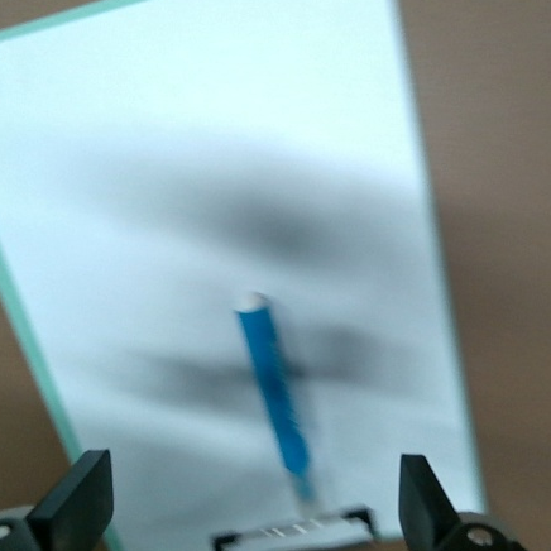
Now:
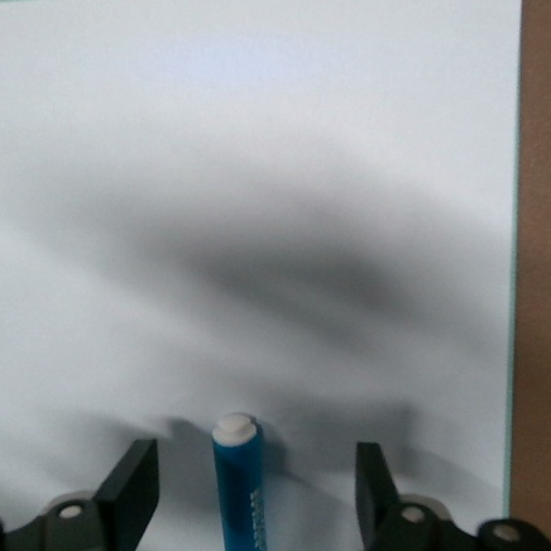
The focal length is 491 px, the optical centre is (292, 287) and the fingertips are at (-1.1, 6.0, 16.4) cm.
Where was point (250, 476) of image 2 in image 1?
[268, 330]
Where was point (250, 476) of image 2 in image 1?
[268, 330]
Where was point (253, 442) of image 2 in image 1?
[264, 308]
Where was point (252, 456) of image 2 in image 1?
[266, 317]
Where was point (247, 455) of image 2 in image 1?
[262, 317]
